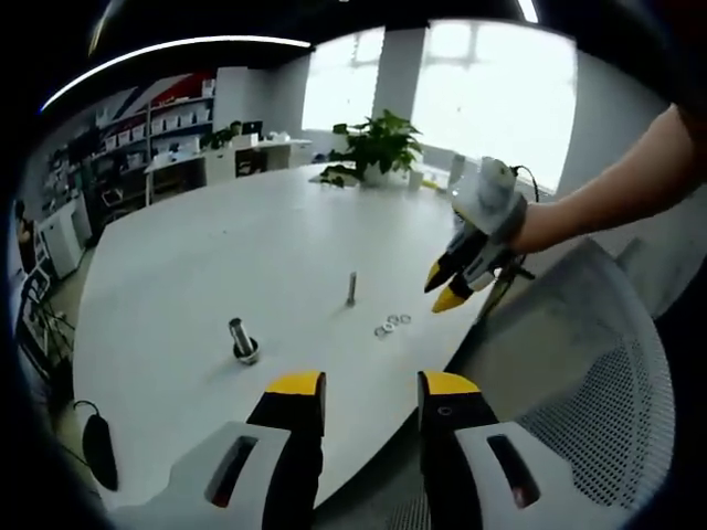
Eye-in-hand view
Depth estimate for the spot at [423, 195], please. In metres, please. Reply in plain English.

Close to 0.991 m.

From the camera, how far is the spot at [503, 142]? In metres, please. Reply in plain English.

It's about 1.779 m away.

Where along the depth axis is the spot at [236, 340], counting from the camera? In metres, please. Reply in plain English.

Maybe 0.235 m.

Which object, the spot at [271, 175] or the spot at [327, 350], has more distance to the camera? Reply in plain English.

It's the spot at [271, 175].

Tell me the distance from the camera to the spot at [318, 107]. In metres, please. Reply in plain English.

Somewhere near 3.201 m.

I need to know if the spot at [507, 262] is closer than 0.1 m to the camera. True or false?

false

